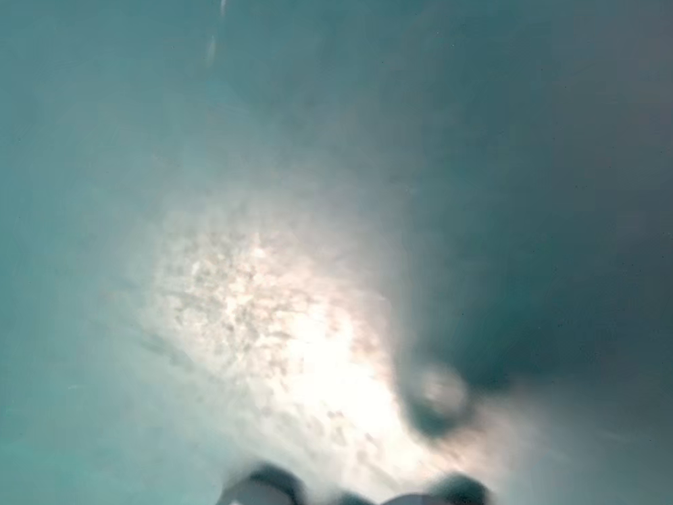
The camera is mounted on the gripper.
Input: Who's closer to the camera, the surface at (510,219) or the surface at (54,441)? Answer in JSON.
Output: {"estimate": "surface at (510,219)"}
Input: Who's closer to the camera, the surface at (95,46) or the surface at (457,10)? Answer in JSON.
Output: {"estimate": "surface at (457,10)"}
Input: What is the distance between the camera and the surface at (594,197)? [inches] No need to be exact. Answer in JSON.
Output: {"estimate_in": 4}
